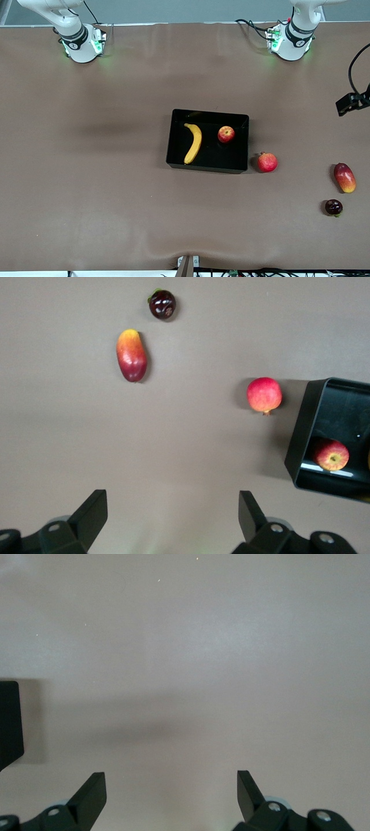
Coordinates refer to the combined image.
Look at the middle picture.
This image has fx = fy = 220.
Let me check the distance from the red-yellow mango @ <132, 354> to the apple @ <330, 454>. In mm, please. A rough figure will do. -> around 497 mm
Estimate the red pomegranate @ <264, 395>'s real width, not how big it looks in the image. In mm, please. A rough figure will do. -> around 76 mm
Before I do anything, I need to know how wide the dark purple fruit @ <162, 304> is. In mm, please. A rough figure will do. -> around 60 mm
